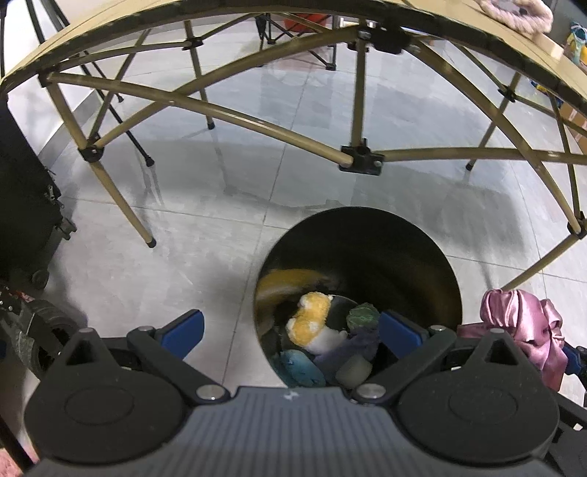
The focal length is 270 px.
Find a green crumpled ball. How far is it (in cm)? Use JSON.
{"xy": [363, 317], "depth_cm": 46.1}
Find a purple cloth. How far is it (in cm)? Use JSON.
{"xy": [357, 347], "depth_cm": 43.8}
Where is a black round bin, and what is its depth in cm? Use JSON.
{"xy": [421, 252], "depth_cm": 29.8}
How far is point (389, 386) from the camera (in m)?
0.062
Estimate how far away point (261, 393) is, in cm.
6.0
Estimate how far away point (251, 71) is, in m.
0.956
